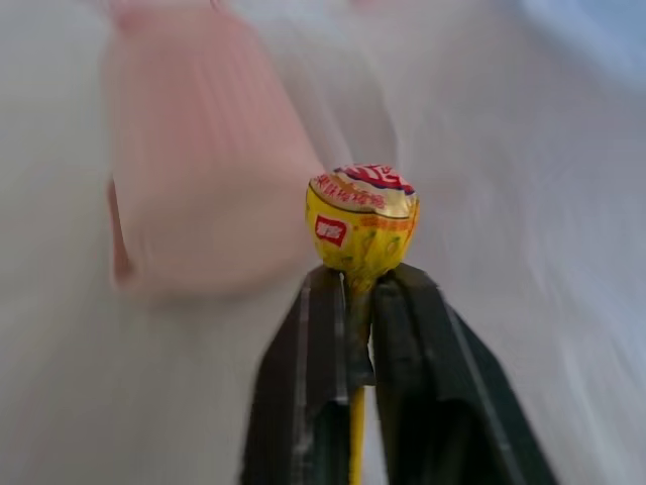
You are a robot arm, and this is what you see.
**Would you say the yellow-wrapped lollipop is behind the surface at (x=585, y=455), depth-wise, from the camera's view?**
no

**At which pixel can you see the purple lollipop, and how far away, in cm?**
No purple lollipop in view, so I can't say.

